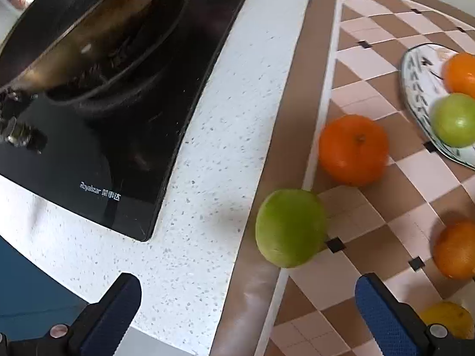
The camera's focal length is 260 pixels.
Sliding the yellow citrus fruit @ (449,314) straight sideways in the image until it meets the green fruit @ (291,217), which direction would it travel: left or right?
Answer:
Left
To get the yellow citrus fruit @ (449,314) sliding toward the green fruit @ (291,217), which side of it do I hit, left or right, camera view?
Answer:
Right
